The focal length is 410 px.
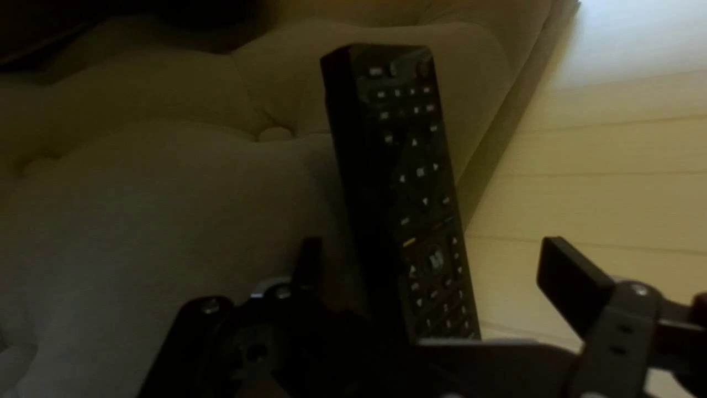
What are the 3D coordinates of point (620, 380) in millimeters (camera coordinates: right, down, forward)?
(49, 33, 75)

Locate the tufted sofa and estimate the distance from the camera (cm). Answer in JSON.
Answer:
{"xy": [182, 199], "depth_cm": 17.0}

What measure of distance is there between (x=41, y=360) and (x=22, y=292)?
0.122ft

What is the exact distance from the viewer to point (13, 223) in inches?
7.23

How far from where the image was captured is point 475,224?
364 mm

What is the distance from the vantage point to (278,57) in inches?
10.80

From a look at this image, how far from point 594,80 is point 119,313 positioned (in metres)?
0.511

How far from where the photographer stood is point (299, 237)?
0.162 metres

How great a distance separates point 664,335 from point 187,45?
35.5 centimetres

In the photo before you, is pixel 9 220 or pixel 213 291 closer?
pixel 213 291

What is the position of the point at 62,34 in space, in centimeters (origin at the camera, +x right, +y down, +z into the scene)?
(-24.3, -13.8, 33.6)

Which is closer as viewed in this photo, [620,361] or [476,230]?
[620,361]

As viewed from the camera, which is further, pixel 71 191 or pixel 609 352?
pixel 71 191

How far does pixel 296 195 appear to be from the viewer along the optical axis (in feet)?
0.570

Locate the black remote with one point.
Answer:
[409, 182]

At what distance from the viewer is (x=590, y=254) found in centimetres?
29.9

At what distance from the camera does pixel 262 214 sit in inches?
6.48

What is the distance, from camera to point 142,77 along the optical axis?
0.271 m

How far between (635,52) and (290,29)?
414 mm
